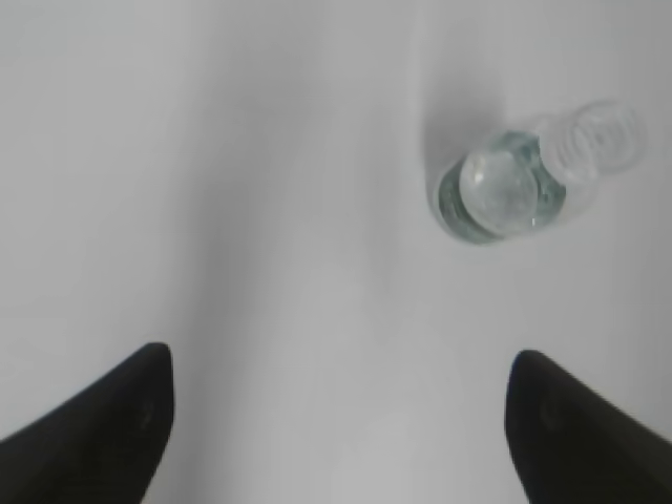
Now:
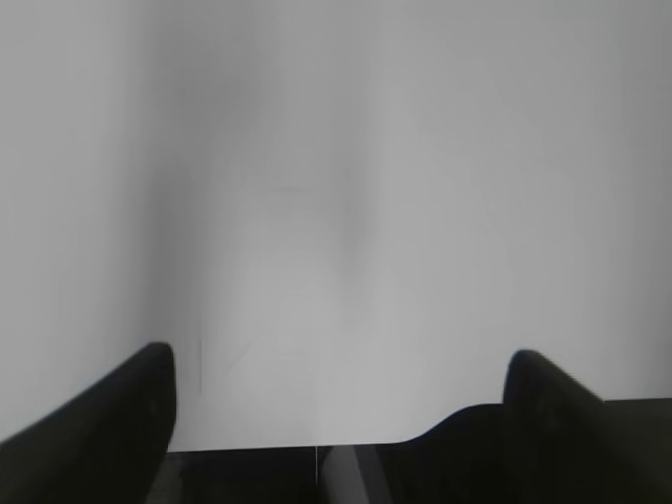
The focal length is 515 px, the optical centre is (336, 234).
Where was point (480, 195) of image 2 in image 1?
out of view
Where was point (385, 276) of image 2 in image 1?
out of view
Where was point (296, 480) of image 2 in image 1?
out of view
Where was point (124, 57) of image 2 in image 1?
hidden
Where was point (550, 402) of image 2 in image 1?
on the gripper
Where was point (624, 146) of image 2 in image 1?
out of view
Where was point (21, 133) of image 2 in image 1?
out of view
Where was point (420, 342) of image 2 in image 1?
out of view
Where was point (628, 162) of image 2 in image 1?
out of view
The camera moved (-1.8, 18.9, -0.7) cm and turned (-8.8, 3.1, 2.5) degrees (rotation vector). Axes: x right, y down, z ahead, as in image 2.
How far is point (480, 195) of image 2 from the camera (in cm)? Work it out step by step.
Same point in image 1: out of view, so can't triangulate
Depth ≈ 36.3 cm
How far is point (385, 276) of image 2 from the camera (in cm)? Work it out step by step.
Same point in image 1: out of view, so can't triangulate
Depth ≈ 35.8 cm
